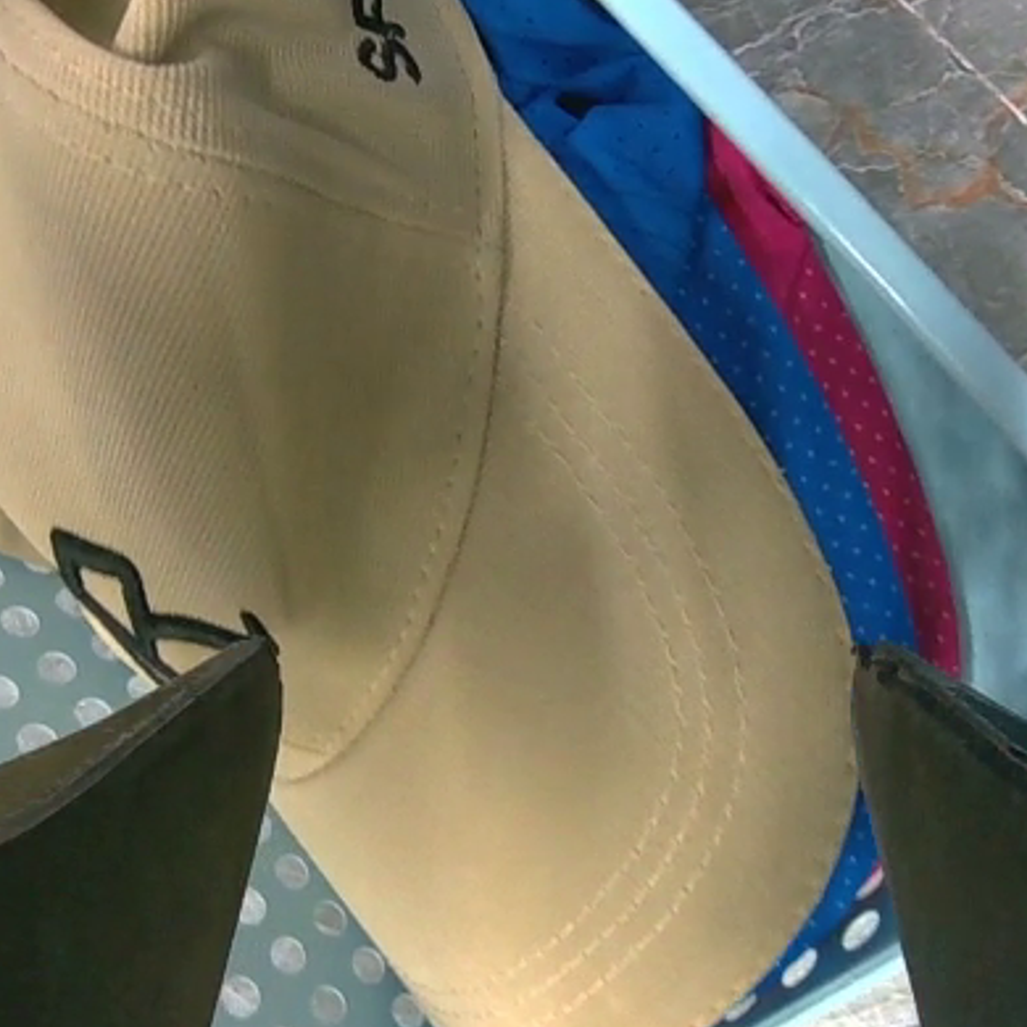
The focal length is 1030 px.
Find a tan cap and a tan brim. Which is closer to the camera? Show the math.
Tan cap: at (280, 330), depth ≈ 14.0 cm
Tan brim: at (585, 822), depth ≈ 17.6 cm
Depths: 14.0 < 17.6
Closer to the camera: tan cap
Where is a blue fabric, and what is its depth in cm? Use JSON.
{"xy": [620, 127], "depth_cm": 16.3}
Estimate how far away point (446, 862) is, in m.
0.185
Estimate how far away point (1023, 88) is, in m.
0.173
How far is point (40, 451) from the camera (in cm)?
15.1
